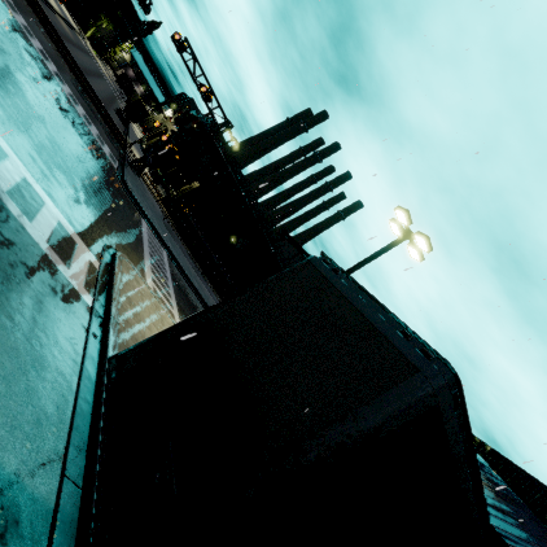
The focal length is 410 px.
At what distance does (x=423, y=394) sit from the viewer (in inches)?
125

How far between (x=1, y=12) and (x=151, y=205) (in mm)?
14500

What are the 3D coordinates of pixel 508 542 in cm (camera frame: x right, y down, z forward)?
(574, 644, 1043)

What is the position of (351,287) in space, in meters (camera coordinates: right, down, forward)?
(0.88, 0.12, 4.59)

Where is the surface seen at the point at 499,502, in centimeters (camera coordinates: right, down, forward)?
(709, 702, 1329)

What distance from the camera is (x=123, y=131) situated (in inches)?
1908

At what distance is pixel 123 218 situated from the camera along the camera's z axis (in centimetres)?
2059

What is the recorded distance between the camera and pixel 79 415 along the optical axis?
751 cm

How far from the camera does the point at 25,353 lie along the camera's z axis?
709 centimetres

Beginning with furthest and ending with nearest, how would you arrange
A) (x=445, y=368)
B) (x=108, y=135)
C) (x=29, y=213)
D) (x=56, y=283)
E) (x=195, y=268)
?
1. (x=195, y=268)
2. (x=108, y=135)
3. (x=29, y=213)
4. (x=56, y=283)
5. (x=445, y=368)

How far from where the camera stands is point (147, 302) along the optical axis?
14.9m

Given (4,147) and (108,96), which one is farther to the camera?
(108,96)

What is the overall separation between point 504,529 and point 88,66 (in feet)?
201

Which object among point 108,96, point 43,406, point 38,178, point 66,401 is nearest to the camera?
point 43,406

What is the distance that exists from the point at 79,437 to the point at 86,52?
72700 mm

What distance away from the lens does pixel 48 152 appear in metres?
14.4

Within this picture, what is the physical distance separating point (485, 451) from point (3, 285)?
18605mm

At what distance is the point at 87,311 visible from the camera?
10.3 metres

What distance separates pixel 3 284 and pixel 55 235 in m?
3.77

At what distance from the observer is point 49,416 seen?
684cm

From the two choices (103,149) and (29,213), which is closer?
(29,213)

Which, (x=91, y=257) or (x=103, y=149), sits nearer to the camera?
(x=91, y=257)

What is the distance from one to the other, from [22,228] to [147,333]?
481 cm
